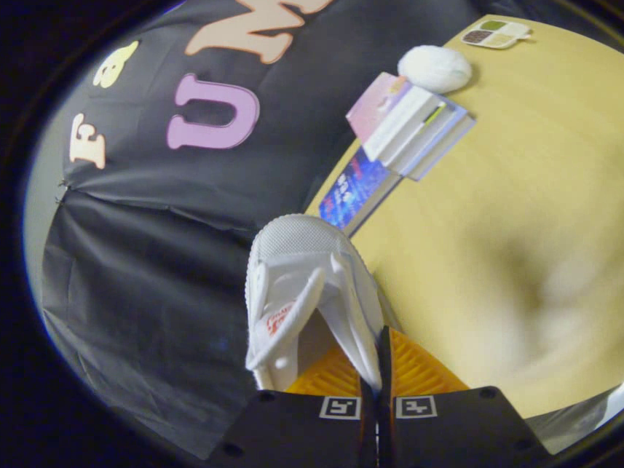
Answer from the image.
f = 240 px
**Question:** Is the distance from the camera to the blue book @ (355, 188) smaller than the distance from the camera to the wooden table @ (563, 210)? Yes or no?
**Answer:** no

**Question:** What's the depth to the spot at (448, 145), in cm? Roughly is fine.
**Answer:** approximately 33 cm

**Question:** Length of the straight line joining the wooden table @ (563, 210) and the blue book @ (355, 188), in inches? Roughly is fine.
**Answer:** approximately 16 in

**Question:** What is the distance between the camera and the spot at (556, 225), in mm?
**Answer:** approximately 168 mm

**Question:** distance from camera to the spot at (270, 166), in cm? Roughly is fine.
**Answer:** approximately 84 cm

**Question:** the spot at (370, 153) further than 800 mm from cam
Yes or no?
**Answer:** no

